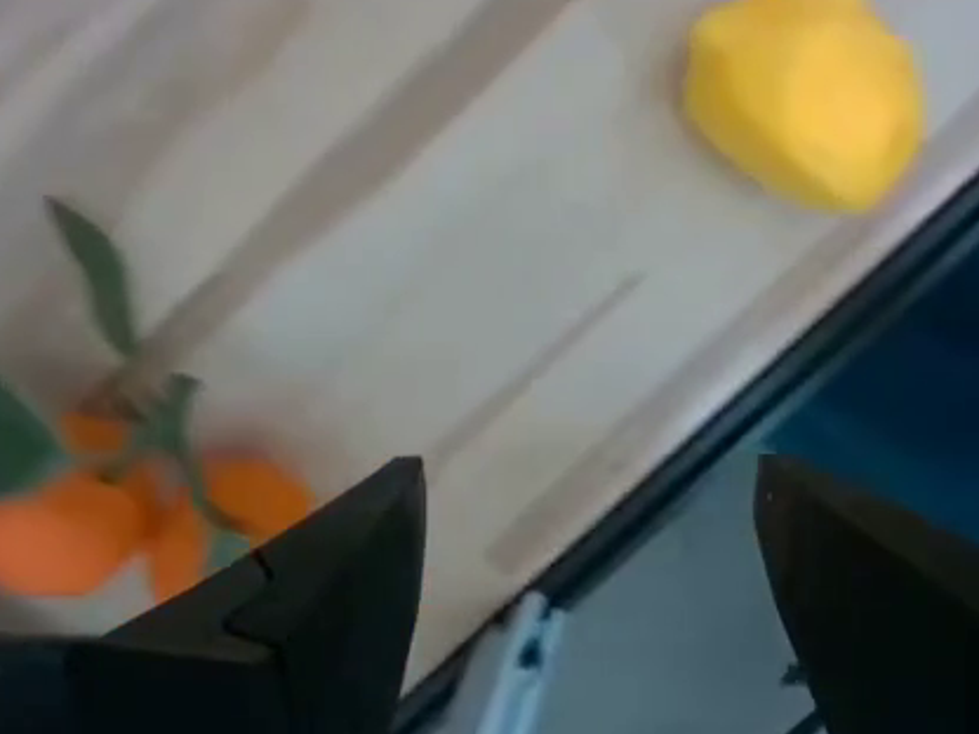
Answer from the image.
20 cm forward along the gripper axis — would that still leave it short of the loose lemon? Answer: no
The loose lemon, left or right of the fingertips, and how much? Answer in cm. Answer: 5.5 cm to the right
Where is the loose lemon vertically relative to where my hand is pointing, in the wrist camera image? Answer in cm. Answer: 5.4 cm up
